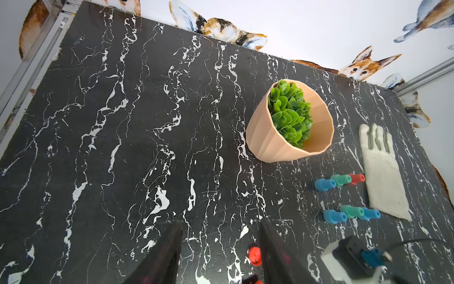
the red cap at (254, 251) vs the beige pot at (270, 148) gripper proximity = The beige pot
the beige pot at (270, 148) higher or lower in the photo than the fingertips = Higher
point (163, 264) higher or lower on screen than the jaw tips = Lower
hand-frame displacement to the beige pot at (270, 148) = Right: 84 mm, down: 51 mm, forward: 177 mm
